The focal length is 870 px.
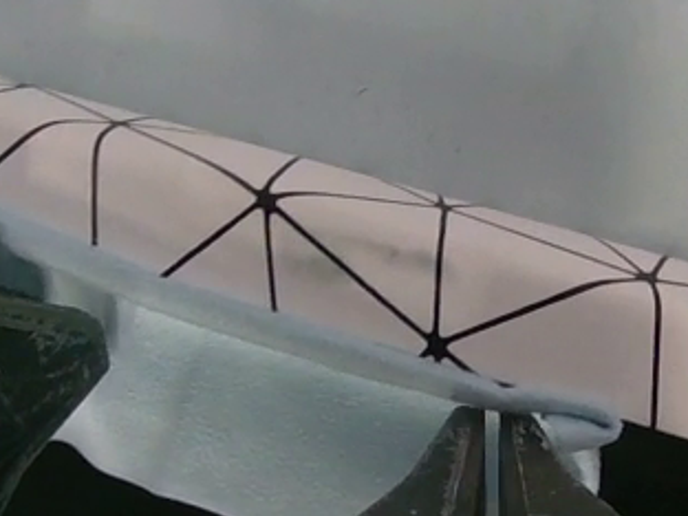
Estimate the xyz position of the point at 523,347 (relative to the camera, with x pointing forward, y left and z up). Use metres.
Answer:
(0.128, -0.027, -0.013)

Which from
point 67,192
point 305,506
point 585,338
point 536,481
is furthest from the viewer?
point 305,506

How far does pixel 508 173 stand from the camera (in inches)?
6.08

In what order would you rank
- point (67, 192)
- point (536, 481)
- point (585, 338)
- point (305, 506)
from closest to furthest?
point (536, 481) < point (585, 338) < point (67, 192) < point (305, 506)

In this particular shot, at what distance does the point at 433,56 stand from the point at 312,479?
86 mm

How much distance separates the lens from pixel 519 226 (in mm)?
142

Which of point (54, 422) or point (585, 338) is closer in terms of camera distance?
point (585, 338)

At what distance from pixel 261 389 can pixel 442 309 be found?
0.187 ft

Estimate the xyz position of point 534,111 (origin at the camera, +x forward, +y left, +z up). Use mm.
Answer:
(151, -34, 26)

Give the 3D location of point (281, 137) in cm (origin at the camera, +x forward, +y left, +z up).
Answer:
(16.9, 1.1, 2.2)

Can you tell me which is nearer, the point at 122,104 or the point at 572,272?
the point at 572,272

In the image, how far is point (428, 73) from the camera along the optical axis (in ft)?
0.51

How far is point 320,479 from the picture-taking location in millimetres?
175

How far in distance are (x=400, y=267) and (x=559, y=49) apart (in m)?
0.05

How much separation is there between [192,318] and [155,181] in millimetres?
23

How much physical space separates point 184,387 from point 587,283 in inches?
3.60

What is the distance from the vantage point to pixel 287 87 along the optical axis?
0.17 m

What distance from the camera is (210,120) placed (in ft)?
0.57

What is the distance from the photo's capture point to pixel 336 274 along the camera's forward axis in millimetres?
138

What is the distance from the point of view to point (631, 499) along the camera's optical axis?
0.12 m

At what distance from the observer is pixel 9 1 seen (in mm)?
184

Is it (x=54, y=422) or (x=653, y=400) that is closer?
(x=653, y=400)
